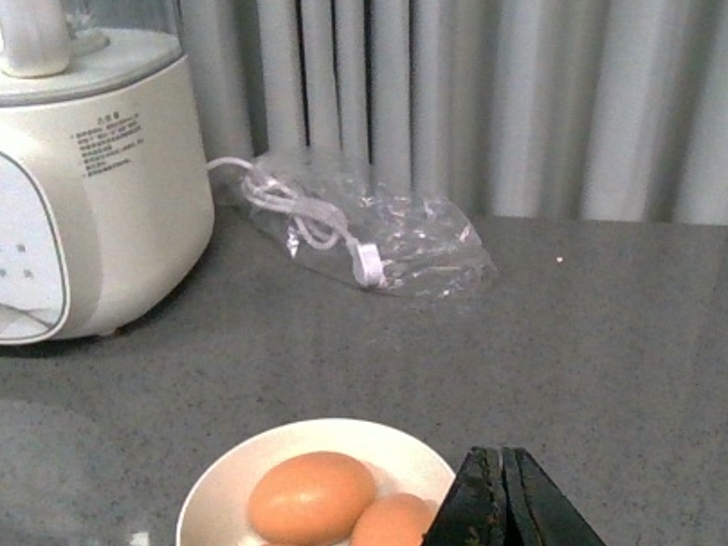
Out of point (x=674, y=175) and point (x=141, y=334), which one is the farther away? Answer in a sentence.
That would be point (x=674, y=175).
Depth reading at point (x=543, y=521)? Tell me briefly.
Roughly 7.9 centimeters.
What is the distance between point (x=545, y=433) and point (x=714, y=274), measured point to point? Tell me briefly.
Straight line: 26.8 centimeters.
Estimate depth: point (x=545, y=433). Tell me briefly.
Roughly 40.5 centimeters from the viewpoint.
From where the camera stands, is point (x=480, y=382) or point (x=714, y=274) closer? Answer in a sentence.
That's point (x=480, y=382).
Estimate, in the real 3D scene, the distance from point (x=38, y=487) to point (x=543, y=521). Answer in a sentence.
That's roughly 36.9 centimeters.
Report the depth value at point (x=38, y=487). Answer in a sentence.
It's roughly 38.4 centimeters from the lens.
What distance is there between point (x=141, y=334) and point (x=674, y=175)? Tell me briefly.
Just about 51.6 centimeters.
